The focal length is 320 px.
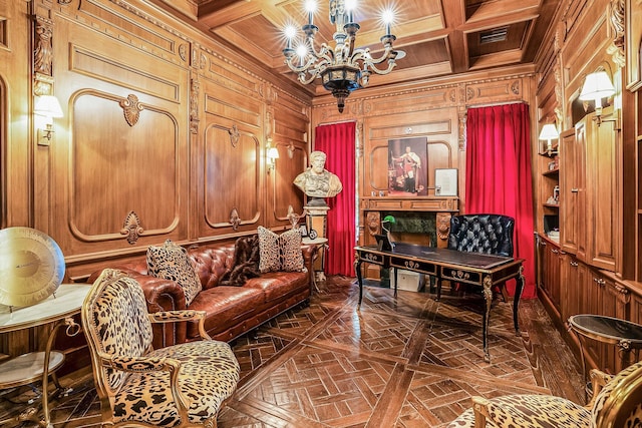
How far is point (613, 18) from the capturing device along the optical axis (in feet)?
6.91

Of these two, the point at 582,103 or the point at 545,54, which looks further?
the point at 545,54

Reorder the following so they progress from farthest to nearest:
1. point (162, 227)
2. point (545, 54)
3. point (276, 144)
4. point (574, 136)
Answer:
point (276, 144) → point (545, 54) → point (162, 227) → point (574, 136)

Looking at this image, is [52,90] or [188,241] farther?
[188,241]

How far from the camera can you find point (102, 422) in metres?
1.45

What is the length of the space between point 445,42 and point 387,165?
2.09 m

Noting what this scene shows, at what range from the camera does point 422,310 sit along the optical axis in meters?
4.11

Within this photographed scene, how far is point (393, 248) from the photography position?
12.6ft

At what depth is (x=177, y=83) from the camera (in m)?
3.62

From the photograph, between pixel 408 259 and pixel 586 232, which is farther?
pixel 408 259

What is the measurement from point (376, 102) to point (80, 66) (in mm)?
4353

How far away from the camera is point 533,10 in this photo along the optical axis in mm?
3355

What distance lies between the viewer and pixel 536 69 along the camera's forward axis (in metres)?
4.65

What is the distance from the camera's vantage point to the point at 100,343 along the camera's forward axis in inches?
59.0

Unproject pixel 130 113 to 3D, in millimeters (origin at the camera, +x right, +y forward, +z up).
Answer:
(-1866, 3121, 985)

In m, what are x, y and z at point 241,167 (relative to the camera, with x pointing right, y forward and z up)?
(-1.16, 4.61, 0.67)

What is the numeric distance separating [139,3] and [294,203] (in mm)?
3597

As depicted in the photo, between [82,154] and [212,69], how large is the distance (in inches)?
78.7

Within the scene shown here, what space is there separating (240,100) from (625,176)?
424 centimetres

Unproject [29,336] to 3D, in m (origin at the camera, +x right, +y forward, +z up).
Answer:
(-2.26, 2.46, -0.95)

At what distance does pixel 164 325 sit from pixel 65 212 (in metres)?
1.33

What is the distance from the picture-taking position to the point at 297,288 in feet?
13.3

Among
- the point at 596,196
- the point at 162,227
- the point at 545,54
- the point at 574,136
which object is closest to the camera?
the point at 596,196
